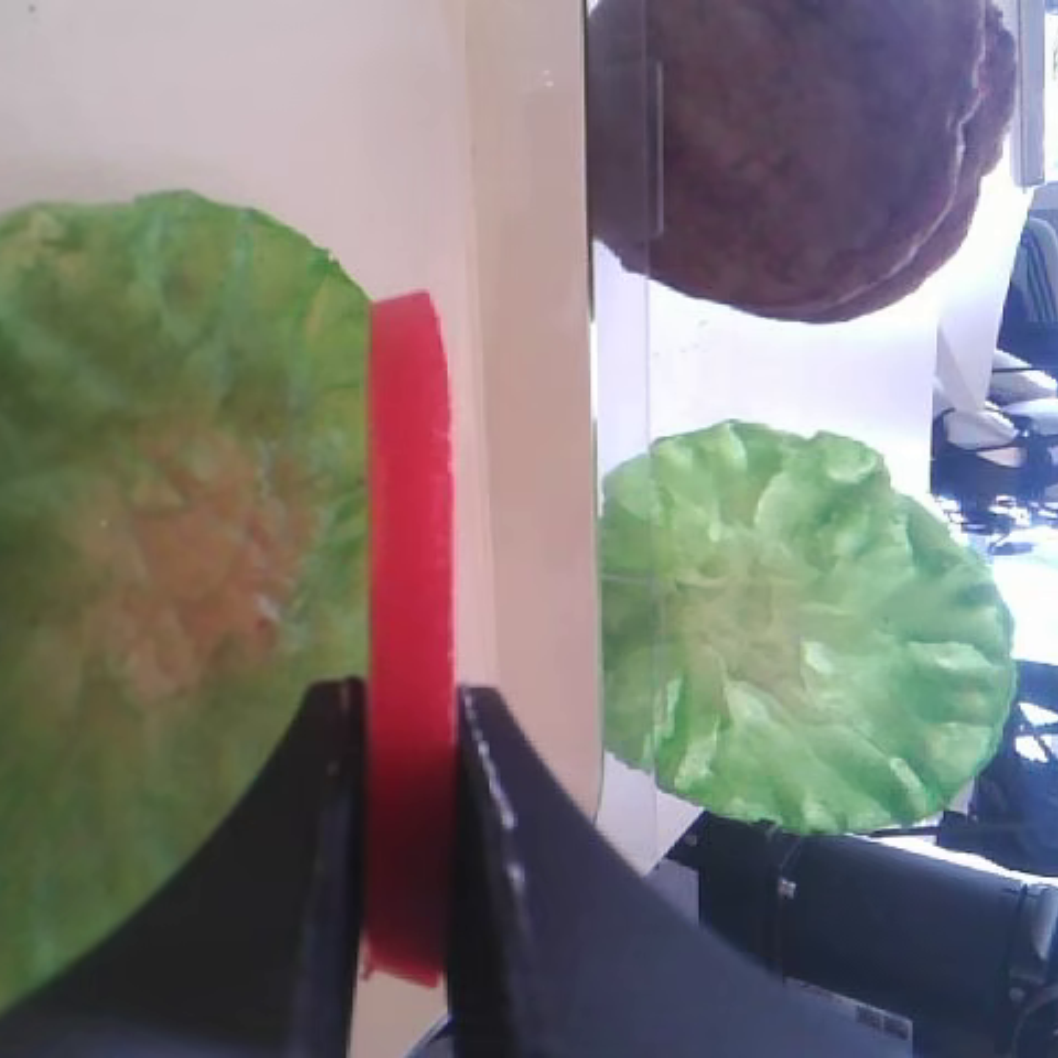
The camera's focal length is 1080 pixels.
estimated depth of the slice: 99 mm
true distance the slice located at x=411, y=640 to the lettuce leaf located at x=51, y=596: 65 mm
